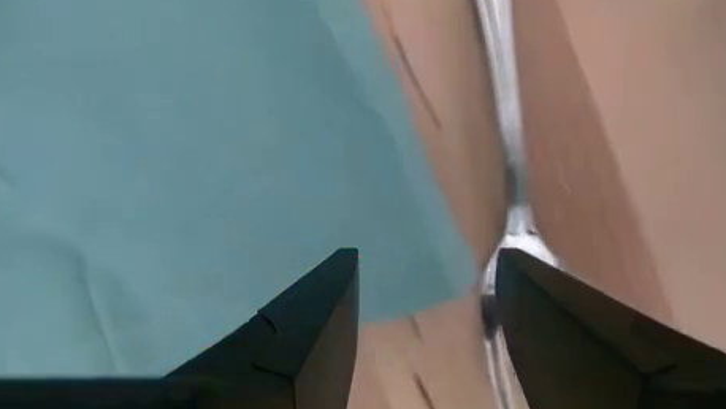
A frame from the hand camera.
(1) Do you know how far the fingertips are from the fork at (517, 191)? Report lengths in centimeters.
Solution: about 5.3 cm
